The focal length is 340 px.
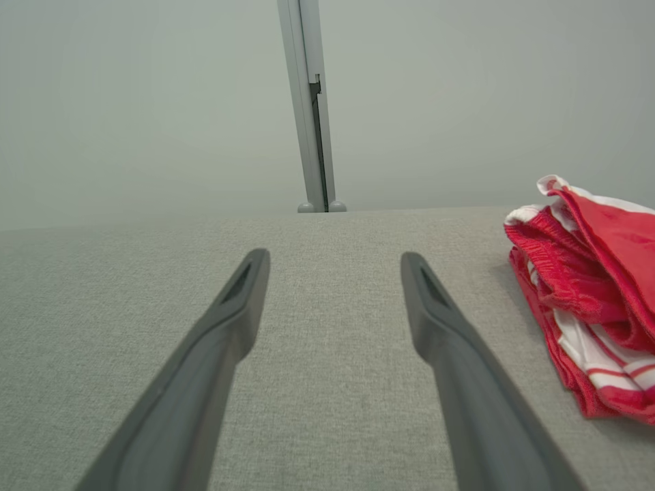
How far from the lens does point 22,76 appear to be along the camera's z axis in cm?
67.6

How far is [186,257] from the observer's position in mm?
365

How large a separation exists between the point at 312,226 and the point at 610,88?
0.578 m

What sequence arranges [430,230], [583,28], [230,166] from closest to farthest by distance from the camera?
[430,230]
[583,28]
[230,166]

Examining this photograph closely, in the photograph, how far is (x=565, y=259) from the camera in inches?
8.97

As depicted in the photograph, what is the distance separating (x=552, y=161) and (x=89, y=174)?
100.5 centimetres

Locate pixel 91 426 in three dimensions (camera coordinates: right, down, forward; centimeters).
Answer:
(-14.9, 11.4, 21.0)

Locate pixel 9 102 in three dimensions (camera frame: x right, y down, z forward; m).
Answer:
(-0.694, -0.311, 0.713)

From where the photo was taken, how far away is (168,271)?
34.6 cm

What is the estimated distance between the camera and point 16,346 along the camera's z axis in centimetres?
27.6

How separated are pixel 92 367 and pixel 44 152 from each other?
0.774 meters

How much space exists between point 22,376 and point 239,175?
1.791 ft

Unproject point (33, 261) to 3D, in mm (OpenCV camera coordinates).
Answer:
(-356, 19, 405)

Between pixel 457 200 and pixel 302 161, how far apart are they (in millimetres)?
336

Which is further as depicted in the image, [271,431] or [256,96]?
[256,96]

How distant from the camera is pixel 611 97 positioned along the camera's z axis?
0.545 m

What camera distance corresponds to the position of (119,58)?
632 mm

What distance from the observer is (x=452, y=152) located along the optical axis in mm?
641

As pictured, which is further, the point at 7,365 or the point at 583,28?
the point at 583,28

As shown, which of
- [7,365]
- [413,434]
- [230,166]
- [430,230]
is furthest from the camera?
[230,166]

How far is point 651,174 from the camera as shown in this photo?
599mm

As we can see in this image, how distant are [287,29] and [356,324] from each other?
545 millimetres

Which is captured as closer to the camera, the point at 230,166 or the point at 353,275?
the point at 353,275
